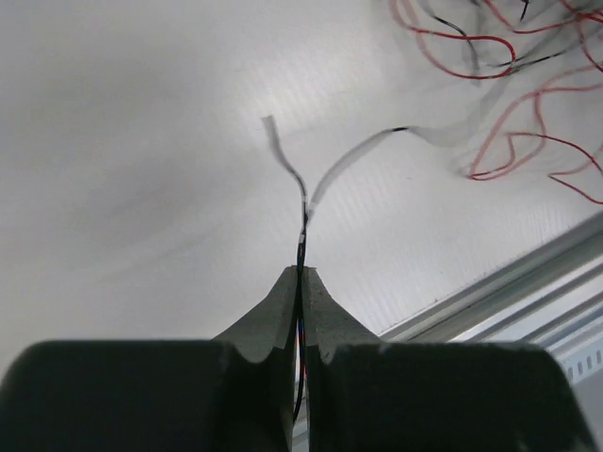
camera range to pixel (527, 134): 26.0 cm
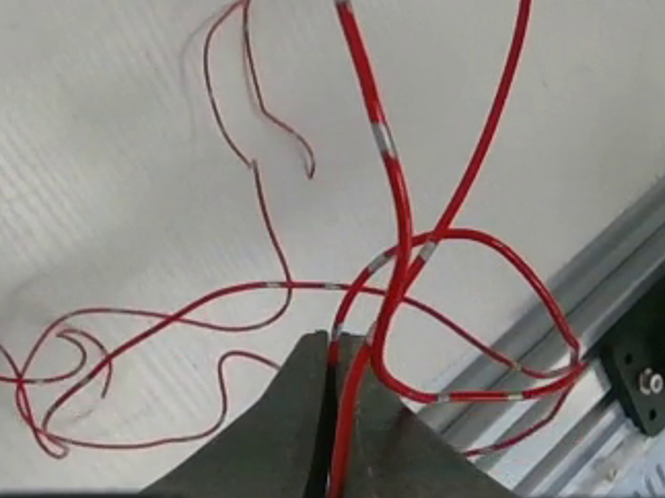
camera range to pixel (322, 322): 35.5 cm
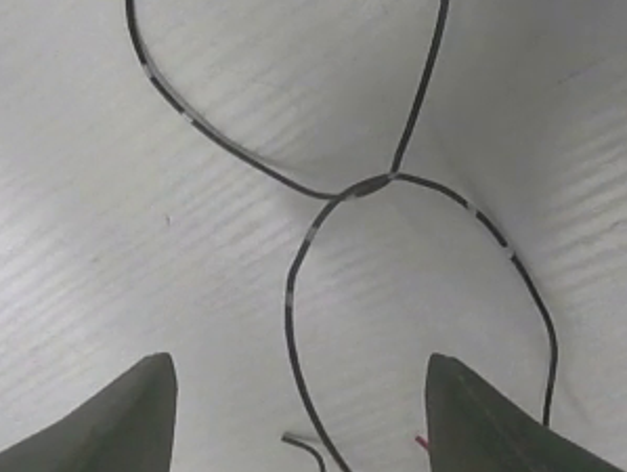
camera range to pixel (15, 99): 20.0 cm
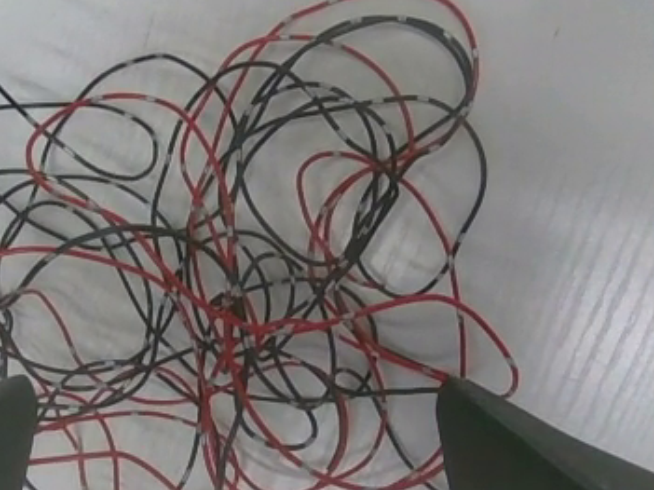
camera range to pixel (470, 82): 21.8 cm
